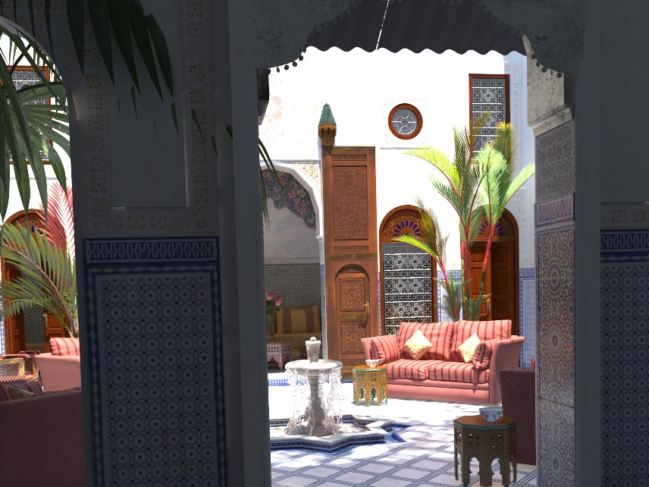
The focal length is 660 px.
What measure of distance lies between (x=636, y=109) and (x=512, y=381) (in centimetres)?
150

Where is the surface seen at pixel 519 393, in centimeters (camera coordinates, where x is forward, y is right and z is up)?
(352, 105, -80)

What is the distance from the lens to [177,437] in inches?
91.1

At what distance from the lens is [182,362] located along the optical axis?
2339 mm

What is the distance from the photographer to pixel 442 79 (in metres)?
7.55

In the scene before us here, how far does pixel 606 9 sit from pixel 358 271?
4.65 metres

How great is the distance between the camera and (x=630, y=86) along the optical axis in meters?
2.72

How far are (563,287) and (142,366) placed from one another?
5.02 ft

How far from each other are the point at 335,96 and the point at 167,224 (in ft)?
17.1

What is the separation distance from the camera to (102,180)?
2.34m

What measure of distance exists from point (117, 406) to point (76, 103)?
41.9 inches

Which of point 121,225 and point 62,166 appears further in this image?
point 62,166

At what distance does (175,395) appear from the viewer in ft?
7.63

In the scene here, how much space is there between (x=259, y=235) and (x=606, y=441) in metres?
1.62

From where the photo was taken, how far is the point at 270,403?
589 cm

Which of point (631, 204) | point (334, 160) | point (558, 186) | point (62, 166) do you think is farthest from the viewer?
point (334, 160)

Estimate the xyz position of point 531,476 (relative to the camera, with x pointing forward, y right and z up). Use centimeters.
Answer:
(335, 107, -120)

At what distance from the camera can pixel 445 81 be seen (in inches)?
298

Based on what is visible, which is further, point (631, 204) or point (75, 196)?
point (631, 204)

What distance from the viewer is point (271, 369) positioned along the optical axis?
310 inches

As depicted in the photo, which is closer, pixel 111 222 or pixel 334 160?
pixel 111 222

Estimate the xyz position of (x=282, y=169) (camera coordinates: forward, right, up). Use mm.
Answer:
(7323, -458, 784)

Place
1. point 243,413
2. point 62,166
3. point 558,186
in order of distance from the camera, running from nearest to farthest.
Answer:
1. point 243,413
2. point 558,186
3. point 62,166
